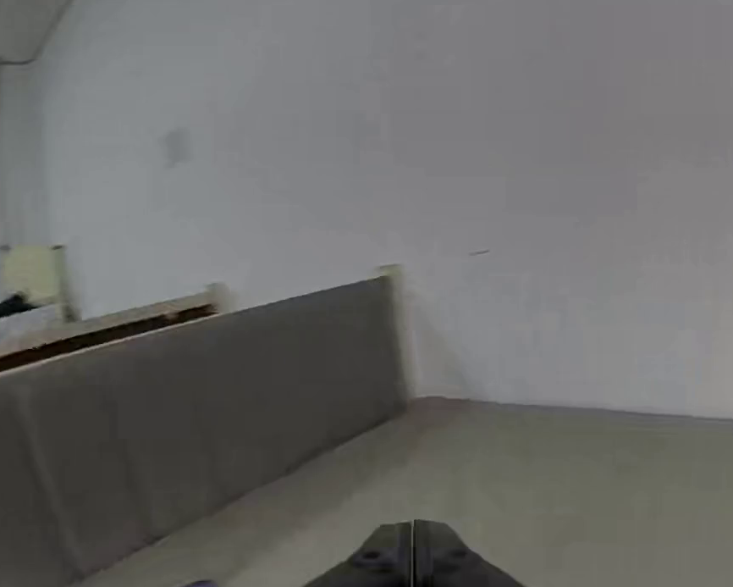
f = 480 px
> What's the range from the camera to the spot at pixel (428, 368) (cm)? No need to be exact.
134 cm.
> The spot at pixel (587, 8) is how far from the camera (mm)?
886 mm.
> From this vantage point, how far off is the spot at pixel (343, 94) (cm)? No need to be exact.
137 cm.
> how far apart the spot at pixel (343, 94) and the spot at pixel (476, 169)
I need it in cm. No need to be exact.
50 cm.
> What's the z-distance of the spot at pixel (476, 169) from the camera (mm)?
1146 mm.
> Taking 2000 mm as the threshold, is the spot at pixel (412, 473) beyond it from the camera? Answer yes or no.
No.
